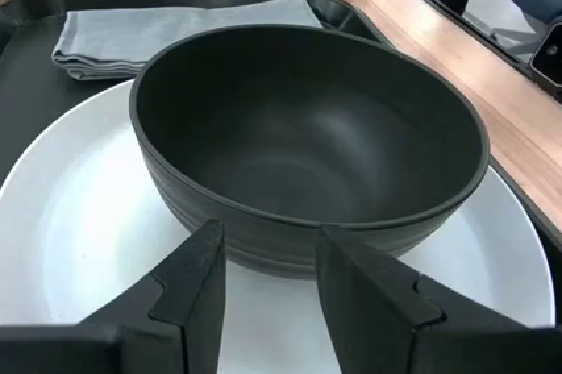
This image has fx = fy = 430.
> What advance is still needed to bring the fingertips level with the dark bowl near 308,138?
The dark bowl near 308,138: 141 millimeters.
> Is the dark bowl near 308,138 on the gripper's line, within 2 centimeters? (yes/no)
no
